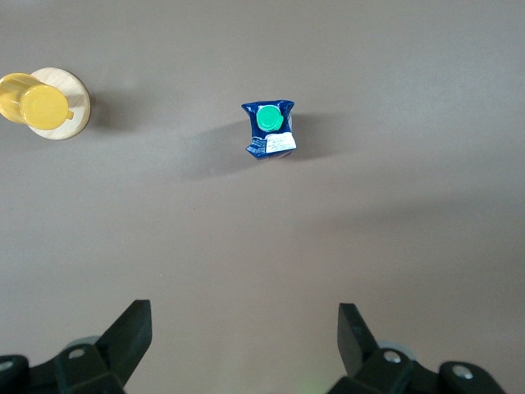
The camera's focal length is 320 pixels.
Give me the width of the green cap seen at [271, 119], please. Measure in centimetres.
3.2
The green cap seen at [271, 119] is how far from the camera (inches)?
15.8
